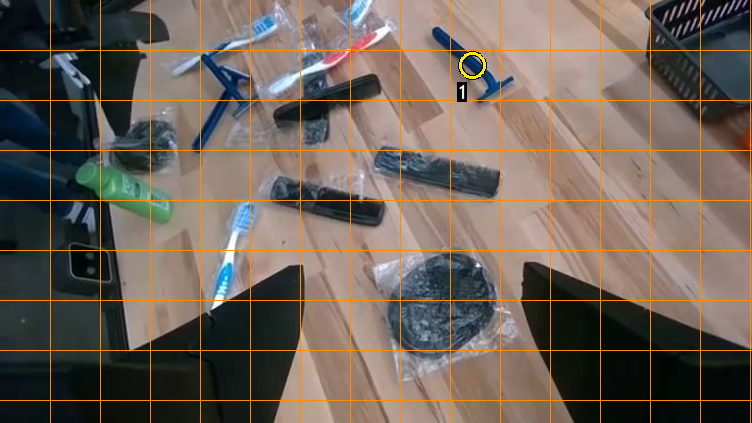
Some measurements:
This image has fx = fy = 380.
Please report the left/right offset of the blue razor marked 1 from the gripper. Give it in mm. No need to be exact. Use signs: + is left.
-83
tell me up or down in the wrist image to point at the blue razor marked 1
up
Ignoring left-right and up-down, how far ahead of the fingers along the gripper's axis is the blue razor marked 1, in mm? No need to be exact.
327
